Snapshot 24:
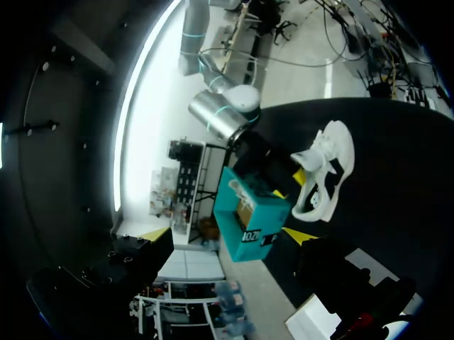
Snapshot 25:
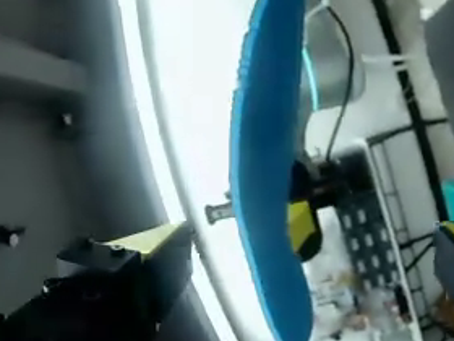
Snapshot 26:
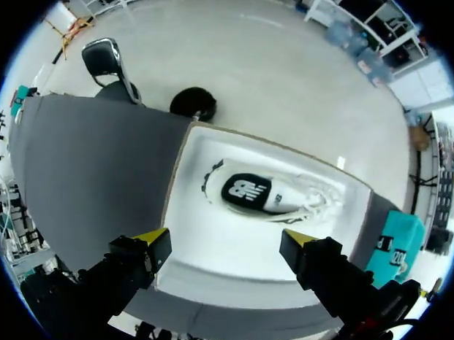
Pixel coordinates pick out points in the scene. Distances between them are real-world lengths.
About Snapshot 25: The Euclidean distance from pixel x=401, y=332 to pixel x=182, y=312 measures 86 inches.
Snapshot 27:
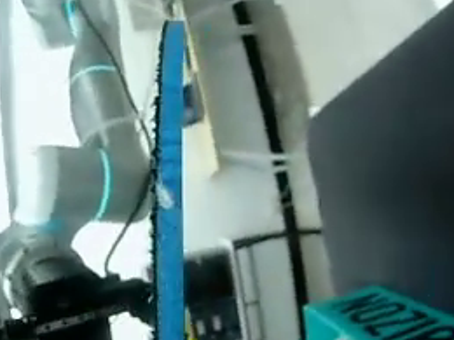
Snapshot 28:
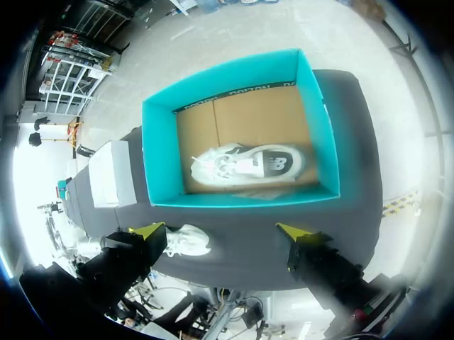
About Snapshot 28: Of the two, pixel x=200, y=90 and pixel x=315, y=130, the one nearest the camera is pixel x=315, y=130.
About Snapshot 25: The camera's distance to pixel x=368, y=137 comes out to 115 inches.
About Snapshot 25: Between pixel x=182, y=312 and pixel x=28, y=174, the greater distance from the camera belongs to pixel x=182, y=312.
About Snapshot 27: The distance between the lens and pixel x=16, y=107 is 116 inches.
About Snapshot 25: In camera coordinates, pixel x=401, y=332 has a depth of 115 inches.
